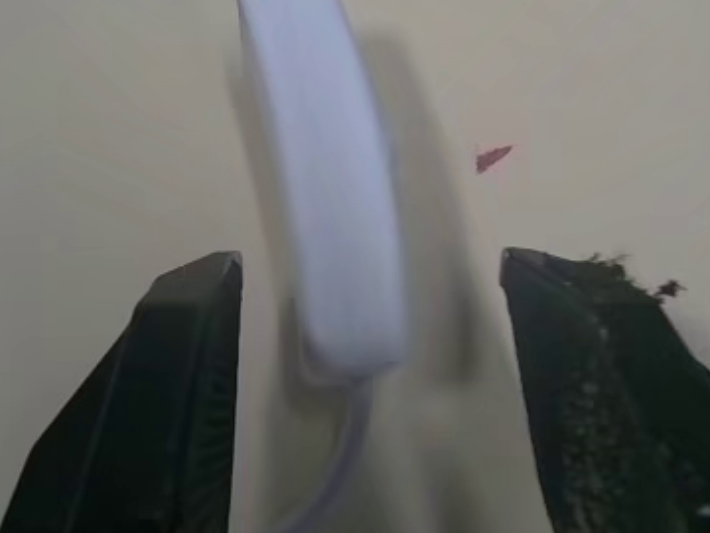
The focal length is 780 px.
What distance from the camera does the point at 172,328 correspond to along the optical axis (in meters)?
0.083

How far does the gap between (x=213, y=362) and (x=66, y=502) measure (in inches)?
0.99

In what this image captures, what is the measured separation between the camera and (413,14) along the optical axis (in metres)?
0.142

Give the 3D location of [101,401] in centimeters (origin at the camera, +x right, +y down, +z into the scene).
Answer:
(-2.4, 1.3, 7.3)

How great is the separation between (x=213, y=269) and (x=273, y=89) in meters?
0.025

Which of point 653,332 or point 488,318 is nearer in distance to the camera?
point 653,332

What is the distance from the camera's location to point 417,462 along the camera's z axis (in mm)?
118

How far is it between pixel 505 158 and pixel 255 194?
4.3cm

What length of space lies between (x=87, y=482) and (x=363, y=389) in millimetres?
61

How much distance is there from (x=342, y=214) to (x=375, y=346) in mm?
17

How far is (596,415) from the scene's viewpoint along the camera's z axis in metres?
0.076

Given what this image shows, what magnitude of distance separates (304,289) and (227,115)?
2.14 inches

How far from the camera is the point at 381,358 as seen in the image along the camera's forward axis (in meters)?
0.095

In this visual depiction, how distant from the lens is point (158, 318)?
0.085 m

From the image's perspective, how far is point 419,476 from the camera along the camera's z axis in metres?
0.118

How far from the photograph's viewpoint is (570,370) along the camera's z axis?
84 mm

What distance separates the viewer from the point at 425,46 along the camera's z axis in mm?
140

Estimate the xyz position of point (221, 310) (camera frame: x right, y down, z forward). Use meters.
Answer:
(-0.016, 0.005, 0.094)

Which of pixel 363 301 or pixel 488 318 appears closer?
pixel 363 301

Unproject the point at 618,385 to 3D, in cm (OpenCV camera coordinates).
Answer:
(2.3, 1.1, 7.2)
